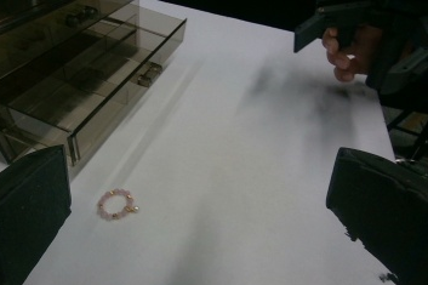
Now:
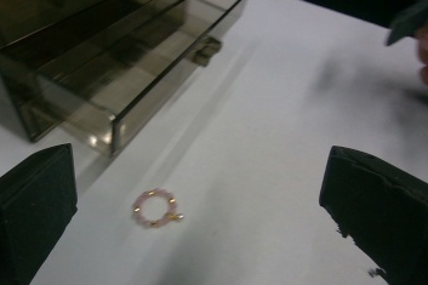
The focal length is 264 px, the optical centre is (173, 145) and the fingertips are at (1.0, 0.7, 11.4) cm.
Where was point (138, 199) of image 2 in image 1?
[102, 198]
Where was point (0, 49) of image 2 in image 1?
out of view
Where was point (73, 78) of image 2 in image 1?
[41, 108]
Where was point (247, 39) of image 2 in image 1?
[194, 58]
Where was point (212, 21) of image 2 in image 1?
[153, 48]
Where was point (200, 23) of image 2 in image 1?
[146, 51]
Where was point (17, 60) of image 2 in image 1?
out of view
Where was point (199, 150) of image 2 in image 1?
[152, 155]
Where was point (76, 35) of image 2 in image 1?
[40, 73]
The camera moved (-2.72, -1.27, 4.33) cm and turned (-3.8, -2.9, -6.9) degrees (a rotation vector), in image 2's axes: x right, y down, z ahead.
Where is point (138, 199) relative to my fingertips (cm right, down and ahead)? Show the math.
In image 1: (102, 198)
Lens distortion: small
Corrected for the turn = (102, 198) rotated by (3.8, 2.9, 6.9) degrees = (112, 172)
Disparity in y = 172 − 199 = -27 px
Pixels from centre = 172 − 145 = 27 px
Depth = (focal length × move down − pixels from centre × move ahead) ÷ disparity = (264 × (-1.27) − 27 × 4.33) ÷ (-27) = (-335.28 − 116.91) ÷ (-27) = -452.19 ÷ (-27) = 16.7 cm
Right of the camera = (x − centre x) × depth ÷ focal length = (138 − 173) × 16.7 ÷ 264 = -2.2 cm
Down from the camera = (y − centre y) × depth ÷ focal length = (199 − 145) × 16.7 ÷ 264 = 3.4 cm
Offset = (right, down, depth) − fingertips = (-2.2, 3.4, 16.7) − (1.0, 0.7, 11.4) = (-3.2, 2.7, 5.3) cm
If I closed now, would that point be between the fingertips? no
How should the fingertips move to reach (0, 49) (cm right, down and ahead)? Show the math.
In image 1: out of view, so can't triangulate
Estimated depth ≈ 13.2 cm
Right of the camera = (x − centre x) × depth ÷ focal length = (0 − 173) × 13.2 ÷ 264 = -8.7 cm
Down from the camera = (y − centre y) × depth ÷ focal length = (49 − 145) × 13.2 ÷ 264 = -4.8 cm
Offset = (right, down, depth) − fingertips = (-8.7, -4.8, 13.2) − (1.0, 0.7, 11.4) = (-9.7, -5.5, 1.8) cm
If I closed now, would that point be between the fingertips? no
